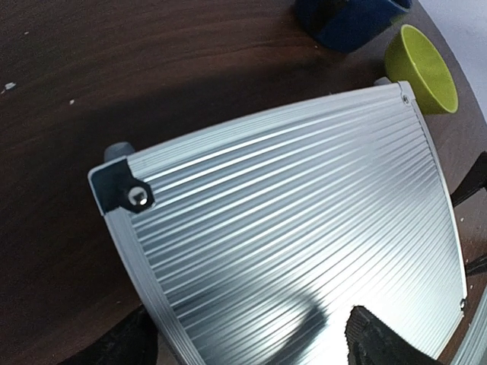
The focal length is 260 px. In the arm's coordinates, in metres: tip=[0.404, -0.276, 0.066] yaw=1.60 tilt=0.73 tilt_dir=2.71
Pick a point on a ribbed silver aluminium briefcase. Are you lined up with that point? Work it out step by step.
Ribbed silver aluminium briefcase: pixel (264, 222)
Spot straight below the gripper: (253, 323)
Offset right in the picture: about 0.001 m
Offset up in the picture: about 0.040 m
Picture right, in the arm's axes = (cos(yaw), sin(yaw)) = (cos(1.60), sin(1.60)) = (-0.029, 1.000)
Picture up, in the arm's axes = (-sin(yaw), cos(yaw)) = (-1.000, -0.029)
Move = offset right * picture right + offset up * picture up = 0.001 * (-0.029, 1.000) + 0.040 * (-1.000, -0.029) = (-0.040, 0.000) m
Goal = tip + move = (0.404, -0.276) + (-0.040, 0.000) = (0.364, -0.276) m
Distance to move = sqrt((-0.040)^2 + 0.000^2) = 0.040 m
Lined up (within 0.02 m)? 0.040 >= 0.02, so no
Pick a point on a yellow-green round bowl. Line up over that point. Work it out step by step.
Yellow-green round bowl: pixel (437, 91)
Spot straight below the gripper: (253, 323)
Offset right in the picture: about 0.262 m
Offset up in the picture: about 0.209 m
Picture right, in the arm's axes = (cos(yaw), sin(yaw)) = (cos(1.60), sin(1.60)) = (-0.029, 1.000)
Picture up, in the arm's axes = (-sin(yaw), cos(yaw)) = (-1.000, -0.029)
Move = offset right * picture right + offset up * picture up = 0.262 * (-0.029, 1.000) + 0.209 * (-1.000, -0.029) = (-0.217, 0.256) m
Goal = tip + move = (0.404, -0.276) + (-0.217, 0.256) = (0.187, -0.020) m
Distance to move = sqrt((-0.217)^2 + 0.256^2) = 0.336 m
Lined up already (within 0.02 m)? 0.336 >= 0.02, so no
